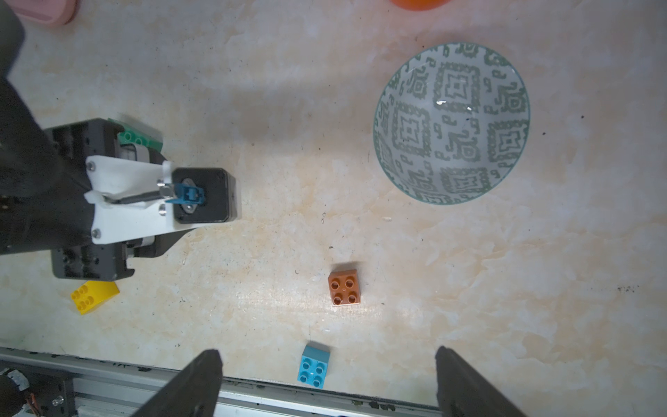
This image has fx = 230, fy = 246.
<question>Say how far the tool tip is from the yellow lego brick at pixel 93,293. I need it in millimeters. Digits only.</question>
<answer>393</answer>
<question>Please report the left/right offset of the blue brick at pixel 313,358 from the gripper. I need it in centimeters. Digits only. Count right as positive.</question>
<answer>-2</answer>
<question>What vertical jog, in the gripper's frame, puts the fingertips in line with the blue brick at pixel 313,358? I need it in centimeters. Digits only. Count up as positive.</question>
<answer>-16</answer>
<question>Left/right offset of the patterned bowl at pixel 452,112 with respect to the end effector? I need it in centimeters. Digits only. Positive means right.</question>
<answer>+11</answer>
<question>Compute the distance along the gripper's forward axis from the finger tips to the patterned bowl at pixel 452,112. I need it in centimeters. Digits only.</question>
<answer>17</answer>
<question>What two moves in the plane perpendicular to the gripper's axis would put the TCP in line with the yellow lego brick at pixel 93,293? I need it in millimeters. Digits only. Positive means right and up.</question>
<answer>(-323, -135)</answer>
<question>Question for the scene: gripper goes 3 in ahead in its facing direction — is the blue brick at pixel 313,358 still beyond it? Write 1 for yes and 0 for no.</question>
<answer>1</answer>
